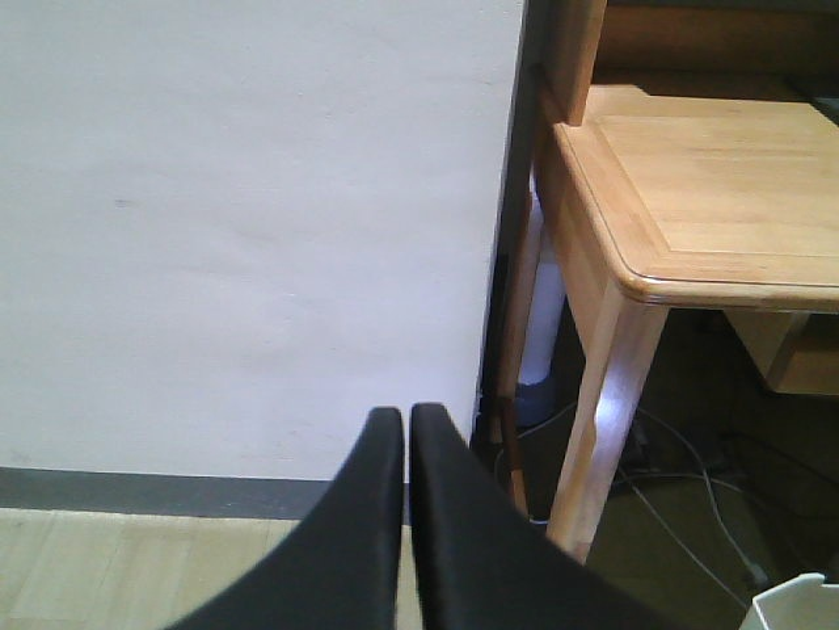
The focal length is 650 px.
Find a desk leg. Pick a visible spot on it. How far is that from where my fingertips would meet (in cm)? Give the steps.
Where the fingertips would meet: pixel (407, 449), depth: about 12.0 cm
Desk leg: pixel (627, 331), depth: about 53.4 cm
Forward = object depth - fingertip depth = 53.4 - 12.0 = 41.4 cm
Right of the fingertips: about 18.1 cm
Down from the fingertips: about 0.6 cm
Distance = sqrt(forward^2 + right^2 + down^2) = sqrt(41.4^2 + 18.1^2 + 0.6^2) = 45.2 cm
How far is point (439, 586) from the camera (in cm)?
6.8
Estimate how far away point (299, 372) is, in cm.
95.1
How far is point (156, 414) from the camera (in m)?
1.010
